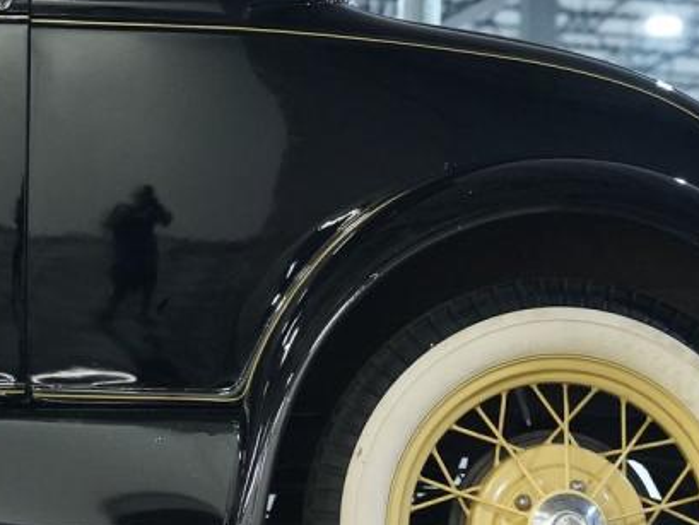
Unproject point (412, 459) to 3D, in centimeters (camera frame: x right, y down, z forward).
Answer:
(8, 26, 270)

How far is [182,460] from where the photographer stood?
2717mm

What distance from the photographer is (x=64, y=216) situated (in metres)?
2.74

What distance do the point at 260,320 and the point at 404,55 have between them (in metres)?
0.42

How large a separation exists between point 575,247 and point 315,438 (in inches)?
18.0

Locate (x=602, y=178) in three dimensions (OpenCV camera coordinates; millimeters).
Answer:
(336, -111, 2721)

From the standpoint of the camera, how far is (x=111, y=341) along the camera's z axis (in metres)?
2.74

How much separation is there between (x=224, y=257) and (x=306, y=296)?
0.13 meters

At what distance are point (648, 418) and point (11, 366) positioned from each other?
87cm

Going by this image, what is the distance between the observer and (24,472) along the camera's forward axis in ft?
8.86

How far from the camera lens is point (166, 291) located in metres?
2.75

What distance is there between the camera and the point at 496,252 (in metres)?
2.91

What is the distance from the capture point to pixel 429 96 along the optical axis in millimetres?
2815

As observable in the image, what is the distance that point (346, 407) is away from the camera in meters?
2.71

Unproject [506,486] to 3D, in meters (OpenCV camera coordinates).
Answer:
(0.21, 0.30, 2.75)

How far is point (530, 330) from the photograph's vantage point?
2712 mm

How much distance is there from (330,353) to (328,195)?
0.23m

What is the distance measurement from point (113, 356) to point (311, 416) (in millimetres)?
303
